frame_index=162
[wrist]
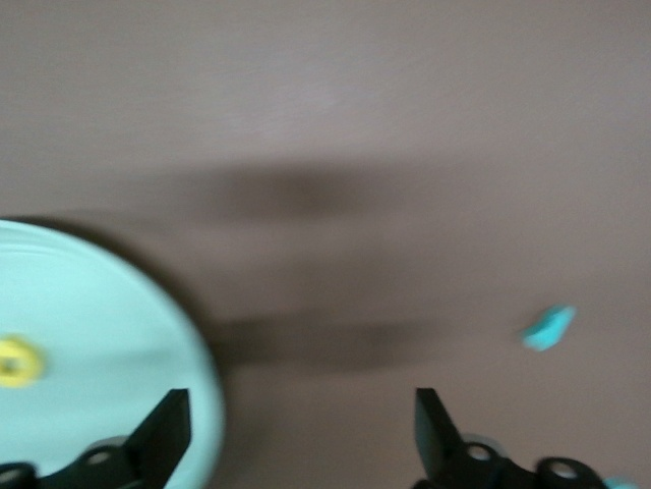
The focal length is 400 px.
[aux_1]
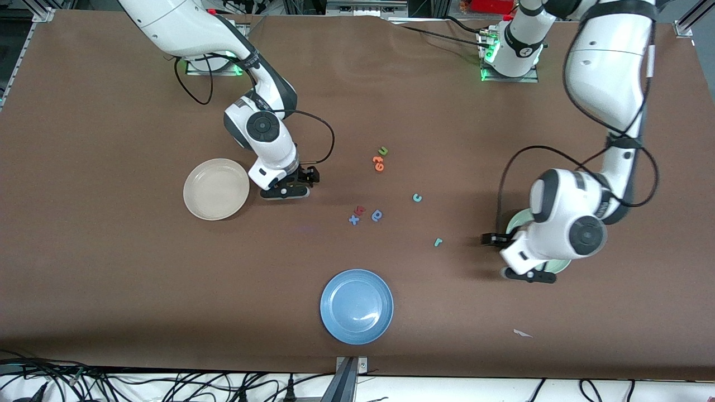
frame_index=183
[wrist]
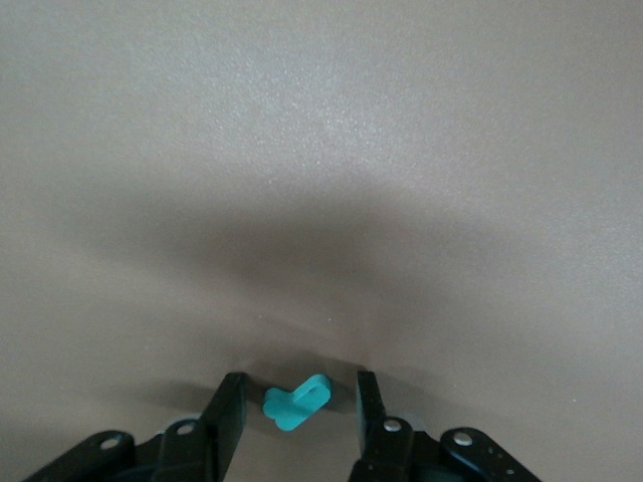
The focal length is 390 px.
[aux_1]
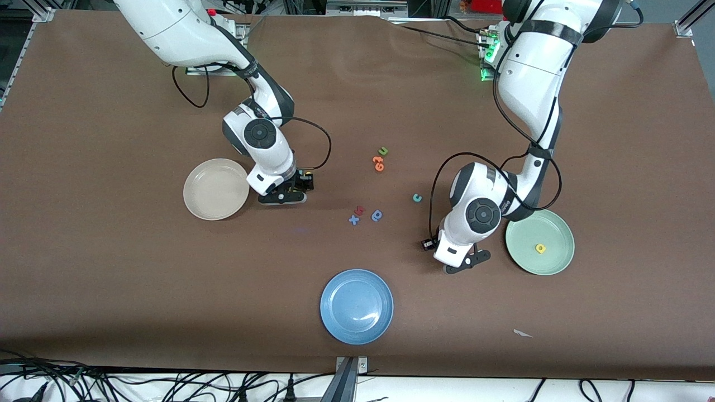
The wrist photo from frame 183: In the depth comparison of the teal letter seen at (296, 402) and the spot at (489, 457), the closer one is the spot at (489, 457).
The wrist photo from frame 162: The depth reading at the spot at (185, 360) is 7.9 inches.
